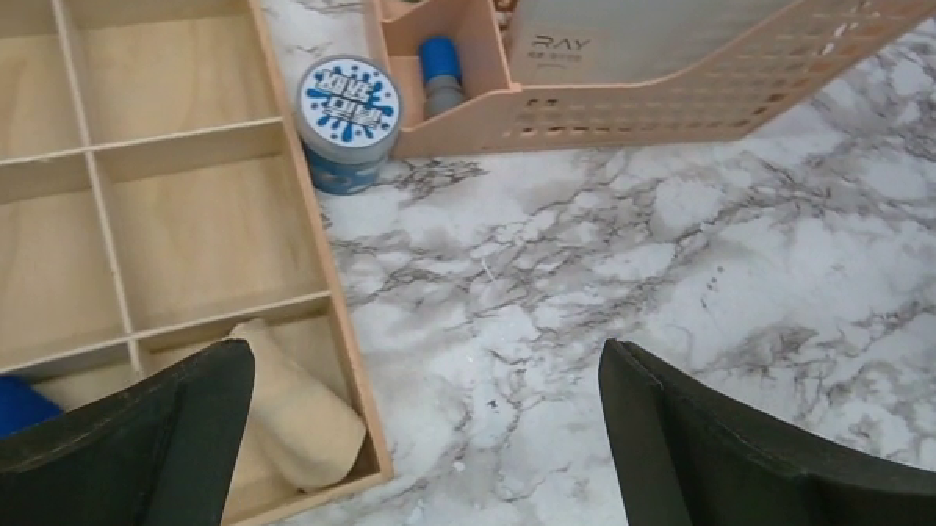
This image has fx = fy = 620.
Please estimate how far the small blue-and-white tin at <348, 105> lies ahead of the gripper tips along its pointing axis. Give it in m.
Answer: 0.231
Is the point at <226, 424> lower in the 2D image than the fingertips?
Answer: yes
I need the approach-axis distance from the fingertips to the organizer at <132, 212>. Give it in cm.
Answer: 19.4
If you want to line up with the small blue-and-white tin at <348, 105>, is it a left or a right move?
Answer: left
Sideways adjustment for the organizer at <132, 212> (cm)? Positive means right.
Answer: -19.2
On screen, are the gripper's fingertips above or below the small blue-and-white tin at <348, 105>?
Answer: below
